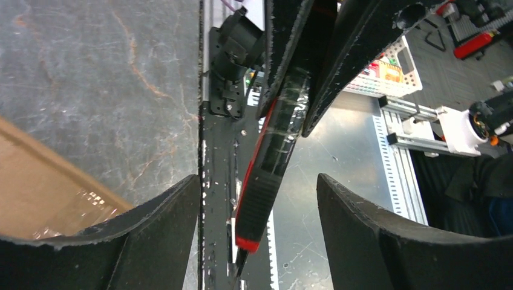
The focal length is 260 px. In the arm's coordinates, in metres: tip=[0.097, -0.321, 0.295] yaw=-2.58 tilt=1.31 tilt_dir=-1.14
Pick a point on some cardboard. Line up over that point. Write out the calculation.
Cardboard: pixel (55, 202)
Going straight down, the gripper lands at: (257, 178)
Error right in the picture: about -0.112 m
Error up in the picture: about -0.005 m
Picture right, in the arm's axes = (cos(yaw), sin(yaw)) = (cos(-2.58), sin(-2.58)) = (-0.846, -0.533)
Picture up, in the arm's axes = (-sin(yaw), cos(yaw)) = (0.533, -0.846)
Move = error right * picture right + error up * picture up = -0.112 * (-0.846, -0.533) + (-0.005) * (0.533, -0.846) = (0.092, 0.064) m
Target = tip + move = (0.097, -0.321) + (0.092, 0.064) = (0.189, -0.257) m
Distance to move = sqrt(0.092^2 + 0.064^2) = 0.112 m
Already lined up (within 0.02 m)? 0.112 >= 0.02, so no
